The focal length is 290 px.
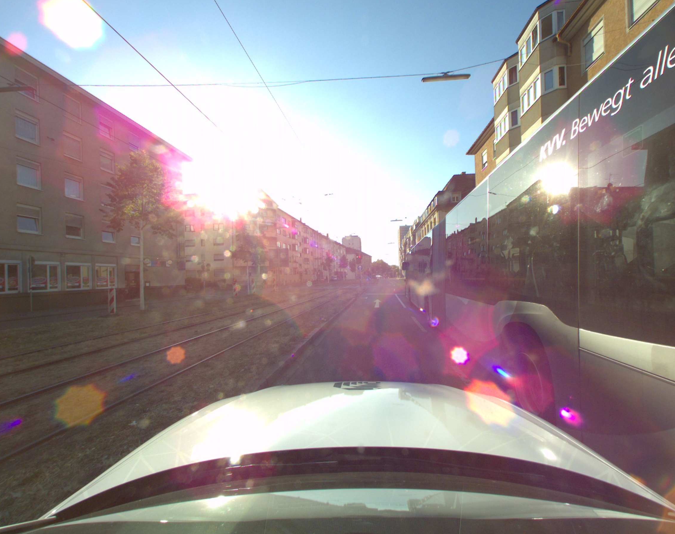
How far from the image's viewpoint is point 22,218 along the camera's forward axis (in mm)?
20554

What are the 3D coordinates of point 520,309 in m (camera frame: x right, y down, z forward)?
(1.78, 0.40, 2.67)

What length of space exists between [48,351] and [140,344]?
1.80 metres

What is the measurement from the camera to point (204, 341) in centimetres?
704

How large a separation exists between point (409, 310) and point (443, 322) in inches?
245

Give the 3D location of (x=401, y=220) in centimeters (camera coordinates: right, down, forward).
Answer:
(856, -599, 3739)

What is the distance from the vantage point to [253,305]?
53.3 feet

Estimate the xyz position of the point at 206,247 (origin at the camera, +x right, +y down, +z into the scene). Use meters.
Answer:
(-23.55, -3.51, 54.08)

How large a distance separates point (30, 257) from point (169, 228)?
11.2 meters

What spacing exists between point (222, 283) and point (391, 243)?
1352 inches

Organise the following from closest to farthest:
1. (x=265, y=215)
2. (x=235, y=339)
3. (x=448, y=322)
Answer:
(x=448, y=322) → (x=235, y=339) → (x=265, y=215)

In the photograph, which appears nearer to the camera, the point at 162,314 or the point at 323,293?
the point at 162,314

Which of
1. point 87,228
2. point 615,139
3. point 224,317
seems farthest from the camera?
point 87,228

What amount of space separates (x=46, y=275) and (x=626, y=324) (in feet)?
86.8

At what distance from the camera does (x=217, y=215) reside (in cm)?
5372

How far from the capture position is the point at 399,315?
35.5ft

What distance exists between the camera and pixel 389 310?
41.3 ft

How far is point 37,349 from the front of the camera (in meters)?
7.09

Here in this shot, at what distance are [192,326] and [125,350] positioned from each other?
3.00 meters

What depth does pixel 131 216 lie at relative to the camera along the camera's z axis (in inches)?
475

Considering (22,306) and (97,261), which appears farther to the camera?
(97,261)

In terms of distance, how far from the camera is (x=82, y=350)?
6.63m

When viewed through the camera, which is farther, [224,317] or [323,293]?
[323,293]
